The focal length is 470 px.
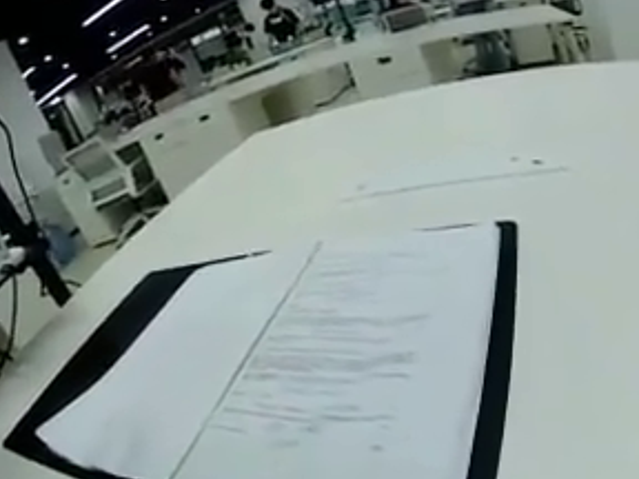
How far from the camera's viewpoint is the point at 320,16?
215.41 inches

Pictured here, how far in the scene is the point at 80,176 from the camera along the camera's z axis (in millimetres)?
3243

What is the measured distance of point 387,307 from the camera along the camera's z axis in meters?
0.355

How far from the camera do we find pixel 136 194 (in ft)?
10.370

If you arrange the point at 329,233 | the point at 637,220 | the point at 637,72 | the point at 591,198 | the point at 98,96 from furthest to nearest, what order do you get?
1. the point at 98,96
2. the point at 637,72
3. the point at 329,233
4. the point at 591,198
5. the point at 637,220

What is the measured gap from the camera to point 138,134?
3.025 m

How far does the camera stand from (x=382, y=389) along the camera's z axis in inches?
10.94

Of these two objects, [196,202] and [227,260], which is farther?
[196,202]

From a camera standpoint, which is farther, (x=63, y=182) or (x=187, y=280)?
(x=63, y=182)

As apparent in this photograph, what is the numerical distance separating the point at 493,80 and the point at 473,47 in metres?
3.889

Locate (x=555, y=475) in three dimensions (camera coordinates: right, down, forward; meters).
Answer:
(0.122, 0.113, 0.193)

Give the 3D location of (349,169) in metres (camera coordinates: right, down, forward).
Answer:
(0.045, -0.106, 0.705)

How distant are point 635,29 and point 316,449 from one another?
9.328 ft

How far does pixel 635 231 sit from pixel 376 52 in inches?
85.71

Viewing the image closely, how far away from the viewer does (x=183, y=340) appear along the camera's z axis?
1.416 feet

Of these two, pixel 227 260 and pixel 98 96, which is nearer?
pixel 227 260

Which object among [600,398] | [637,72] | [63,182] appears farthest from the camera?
[63,182]

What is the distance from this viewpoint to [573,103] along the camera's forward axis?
67.8cm

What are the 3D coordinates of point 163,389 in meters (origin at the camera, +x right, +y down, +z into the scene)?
(-0.133, 0.125, 0.368)

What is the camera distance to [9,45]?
4.146 meters

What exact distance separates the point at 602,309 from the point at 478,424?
0.426 feet

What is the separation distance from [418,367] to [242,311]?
20.2 cm

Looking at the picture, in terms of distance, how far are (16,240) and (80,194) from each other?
2.967 meters
